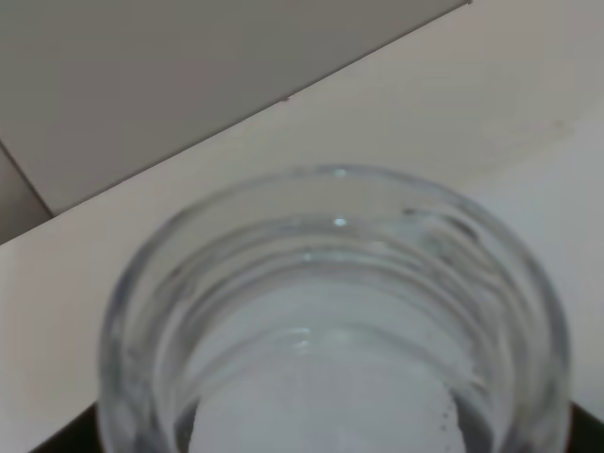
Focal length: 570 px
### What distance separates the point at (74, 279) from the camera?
0.237 m

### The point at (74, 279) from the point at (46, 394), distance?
0.046 m

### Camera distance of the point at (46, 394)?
0.215 m

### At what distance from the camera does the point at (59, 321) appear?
0.229 m

